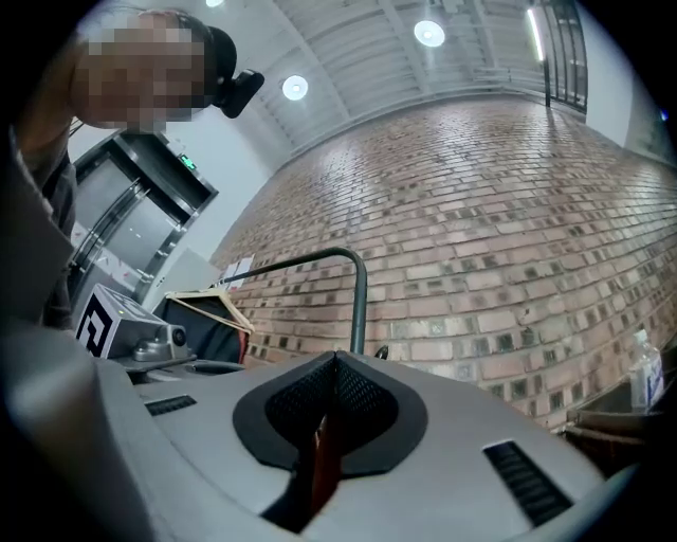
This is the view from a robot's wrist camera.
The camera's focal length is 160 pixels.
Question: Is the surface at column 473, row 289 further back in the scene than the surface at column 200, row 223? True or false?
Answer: false

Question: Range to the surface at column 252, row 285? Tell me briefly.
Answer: The surface at column 252, row 285 sits about 37.8in away.

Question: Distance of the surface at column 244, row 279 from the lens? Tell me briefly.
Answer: The camera is 41.6in from the surface at column 244, row 279.

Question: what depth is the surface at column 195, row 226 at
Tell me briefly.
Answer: Close to 76.1in.

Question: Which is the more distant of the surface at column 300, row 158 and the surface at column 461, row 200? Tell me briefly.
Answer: The surface at column 300, row 158 is further.

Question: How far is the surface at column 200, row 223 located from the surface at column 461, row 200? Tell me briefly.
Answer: Best guess: 122.6in.

